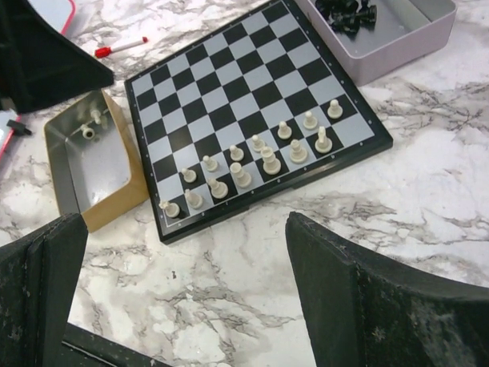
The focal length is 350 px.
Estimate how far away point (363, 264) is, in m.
0.088
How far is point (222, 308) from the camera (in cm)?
37.5
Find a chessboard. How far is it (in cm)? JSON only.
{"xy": [247, 132], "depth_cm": 43.0}
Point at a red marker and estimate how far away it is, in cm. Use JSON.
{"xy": [106, 50], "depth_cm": 62.4}
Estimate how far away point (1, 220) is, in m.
0.570
